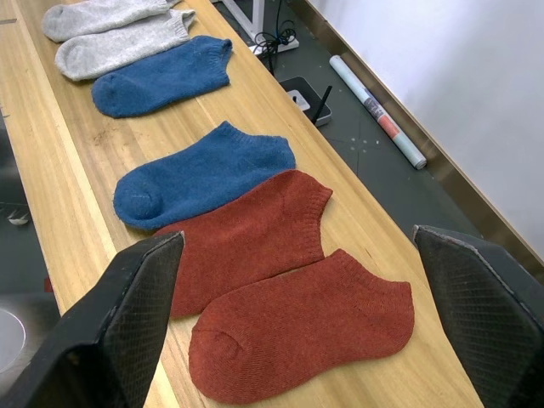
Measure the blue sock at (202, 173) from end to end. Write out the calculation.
Physical span ≈ 18.3 cm
Endpoints: (120, 217), (276, 136)
Span in pixels = √((276 − 120)² + (217 − 136)²) = 176 px
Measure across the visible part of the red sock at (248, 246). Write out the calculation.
Physical span ≈ 7.7 cm
Endpoints: (229, 203), (262, 278)
Span in pixels = √((262 − 229)² + (278 − 203)²) = 82 px
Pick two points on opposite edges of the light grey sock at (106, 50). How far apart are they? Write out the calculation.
Physical span ≈ 16.7 cm
Endpoints: (57, 65), (188, 28)
Span in pixels = √((188 − 57)² + (65 − 28)²) = 136 px
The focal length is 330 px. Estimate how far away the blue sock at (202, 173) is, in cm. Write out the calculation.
Distance from the camera = focal length × physical span / span in pixels = 330 × 18.3 / 176 = 34.3 cm
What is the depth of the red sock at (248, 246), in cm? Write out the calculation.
Distance from the camera = focal length × physical span / span in pixels = 330 × 7.7 / 82 = 31.0 cm
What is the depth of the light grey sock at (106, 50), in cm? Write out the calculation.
Distance from the camera = focal length × physical span / span in pixels = 330 × 16.7 / 136 = 40.5 cm
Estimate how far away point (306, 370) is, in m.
0.25
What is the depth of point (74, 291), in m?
0.27
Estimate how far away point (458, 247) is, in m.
0.08
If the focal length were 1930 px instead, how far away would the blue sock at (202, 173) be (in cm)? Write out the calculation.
Distance from the camera = focal length × physical span / span in pixels = 1930 × 18.3 / 176 = 200.7 cm
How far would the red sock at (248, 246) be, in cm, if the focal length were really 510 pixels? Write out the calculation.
Distance from the camera = focal length × physical span / span in pixels = 510 × 7.7 / 82 = 47.9 cm
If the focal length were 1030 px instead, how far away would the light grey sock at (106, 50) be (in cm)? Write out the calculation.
Distance from the camera = focal length × physical span / span in pixels = 1030 × 16.7 / 136 = 126.5 cm
